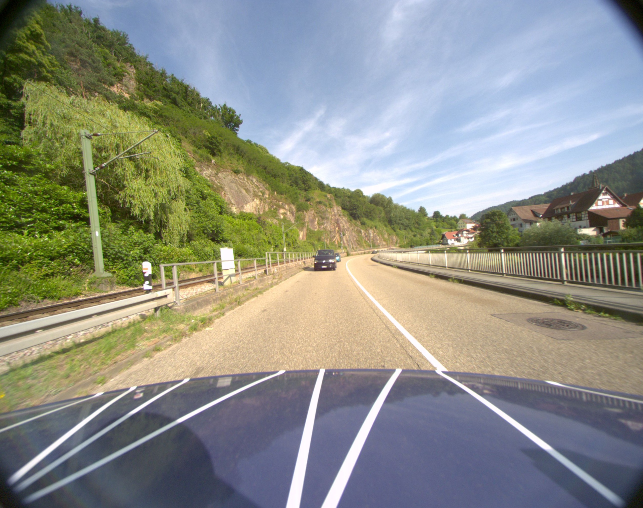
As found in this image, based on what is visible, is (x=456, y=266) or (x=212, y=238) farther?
(x=212, y=238)

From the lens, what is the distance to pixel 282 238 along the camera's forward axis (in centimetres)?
5237

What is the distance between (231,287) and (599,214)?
9156cm

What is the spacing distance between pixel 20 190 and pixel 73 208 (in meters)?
2.02

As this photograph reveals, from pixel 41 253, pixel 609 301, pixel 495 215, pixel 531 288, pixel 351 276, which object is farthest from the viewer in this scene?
pixel 495 215

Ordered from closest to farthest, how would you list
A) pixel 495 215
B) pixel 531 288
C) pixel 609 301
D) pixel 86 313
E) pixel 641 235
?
pixel 609 301, pixel 86 313, pixel 531 288, pixel 641 235, pixel 495 215

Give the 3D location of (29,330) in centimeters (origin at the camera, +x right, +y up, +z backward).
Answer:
(-637, -161, -491)

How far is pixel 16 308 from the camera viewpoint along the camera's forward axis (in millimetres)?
7348

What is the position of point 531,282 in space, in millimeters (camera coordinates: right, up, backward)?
(7534, -943, -8139)

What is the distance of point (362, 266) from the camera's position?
2516cm

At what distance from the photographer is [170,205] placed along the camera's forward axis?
62.1 ft

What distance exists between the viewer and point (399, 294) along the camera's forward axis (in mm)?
8551

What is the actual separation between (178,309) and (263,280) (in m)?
6.00

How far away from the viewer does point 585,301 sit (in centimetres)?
550

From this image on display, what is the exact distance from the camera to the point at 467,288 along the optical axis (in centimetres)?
898

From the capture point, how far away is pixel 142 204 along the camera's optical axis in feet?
46.9

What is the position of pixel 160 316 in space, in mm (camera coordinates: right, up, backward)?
(-3568, -1310, -4959)

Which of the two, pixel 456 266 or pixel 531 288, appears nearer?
pixel 531 288

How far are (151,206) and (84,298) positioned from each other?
763cm

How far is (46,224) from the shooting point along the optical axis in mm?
10659

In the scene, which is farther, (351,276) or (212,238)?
(212,238)

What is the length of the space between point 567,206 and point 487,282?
8931 cm

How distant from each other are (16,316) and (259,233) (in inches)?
1429
